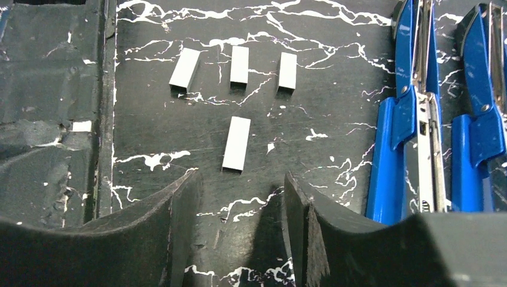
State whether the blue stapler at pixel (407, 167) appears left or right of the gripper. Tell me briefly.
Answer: From the hand's current position, the blue stapler at pixel (407, 167) is to the right.
